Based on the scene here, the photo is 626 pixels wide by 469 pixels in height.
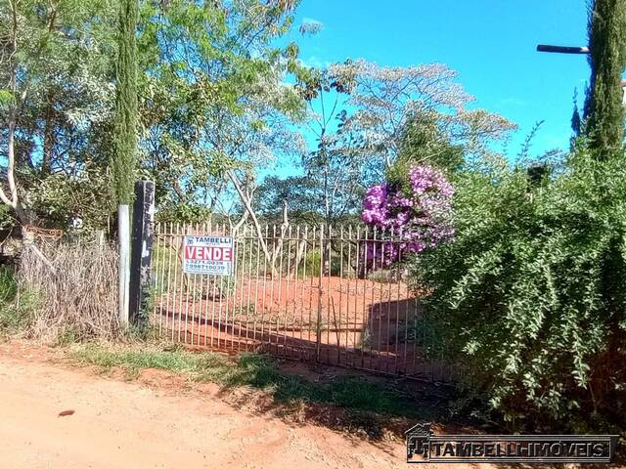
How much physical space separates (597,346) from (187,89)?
410 inches

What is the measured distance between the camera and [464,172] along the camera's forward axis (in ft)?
15.7

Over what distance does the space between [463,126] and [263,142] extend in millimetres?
8167

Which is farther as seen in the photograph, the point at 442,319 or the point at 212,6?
the point at 212,6

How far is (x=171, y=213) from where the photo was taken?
37.2ft

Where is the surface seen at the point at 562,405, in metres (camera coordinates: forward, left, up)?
(4.18, -2.09, -1.42)

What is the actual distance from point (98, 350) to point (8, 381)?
128cm

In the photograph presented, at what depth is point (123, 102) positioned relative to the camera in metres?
8.62

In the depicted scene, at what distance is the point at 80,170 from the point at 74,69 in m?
2.14

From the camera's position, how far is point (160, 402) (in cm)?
558

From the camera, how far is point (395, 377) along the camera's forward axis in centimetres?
638

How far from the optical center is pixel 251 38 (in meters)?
14.8

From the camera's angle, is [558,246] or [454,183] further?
[454,183]

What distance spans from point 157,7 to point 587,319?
42.2 ft

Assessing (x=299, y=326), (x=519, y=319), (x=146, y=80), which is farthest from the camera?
(x=146, y=80)

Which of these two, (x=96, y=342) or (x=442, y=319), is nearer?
(x=442, y=319)

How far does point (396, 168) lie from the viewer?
14297 mm

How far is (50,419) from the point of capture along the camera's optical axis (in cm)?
506

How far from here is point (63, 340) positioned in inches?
305

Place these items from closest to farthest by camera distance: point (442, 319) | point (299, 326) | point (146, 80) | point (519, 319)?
point (519, 319) < point (442, 319) < point (299, 326) < point (146, 80)

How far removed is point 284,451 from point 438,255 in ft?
7.30

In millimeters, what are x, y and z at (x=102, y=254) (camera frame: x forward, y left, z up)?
(7891, 3317, -316)

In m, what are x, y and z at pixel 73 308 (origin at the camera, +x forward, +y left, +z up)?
(7.92, 3.78, -1.17)
